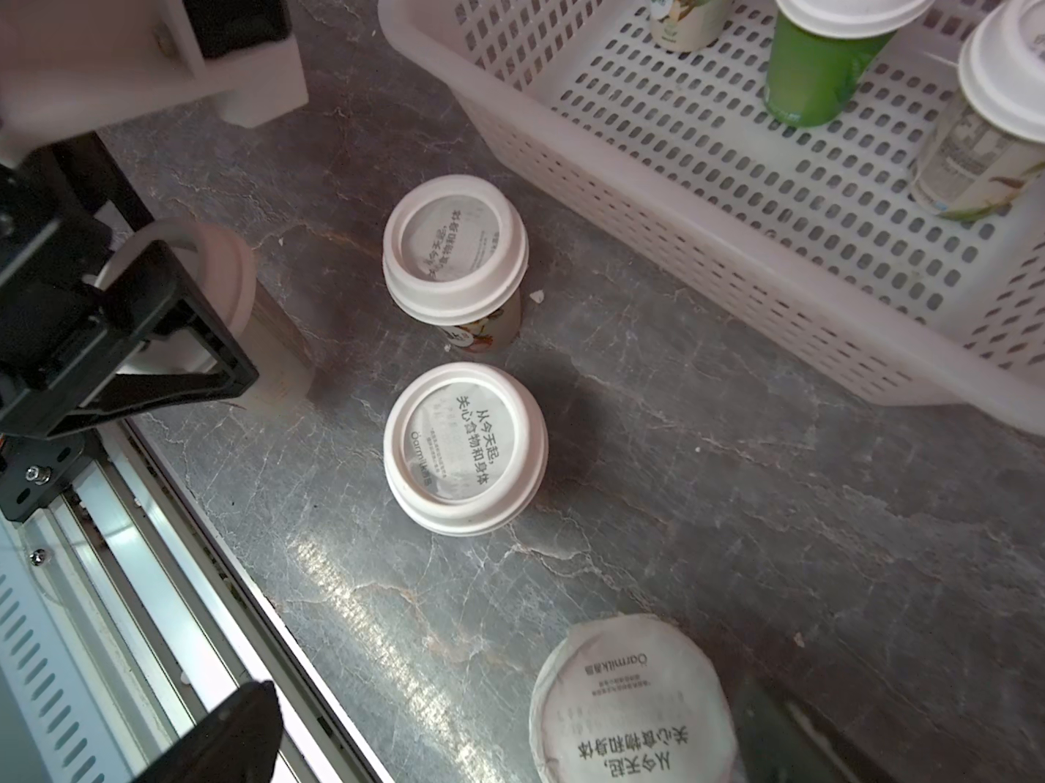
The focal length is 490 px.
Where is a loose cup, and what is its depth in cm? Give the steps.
Position in the image: (453, 251)
Opposite edges: (382, 252), (526, 270)
Size in the image = √((526 - 382)² + (270 - 252)²) = 145 px
Actual size ≈ 6.8 cm
Depth = focal length · actual size / size in the image = 490 · 6.8 / 145 = 23.0 cm
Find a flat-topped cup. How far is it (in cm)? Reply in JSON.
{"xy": [633, 734], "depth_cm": 18.0}
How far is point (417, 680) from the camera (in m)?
0.259
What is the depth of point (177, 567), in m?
0.303
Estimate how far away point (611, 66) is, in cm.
33.4
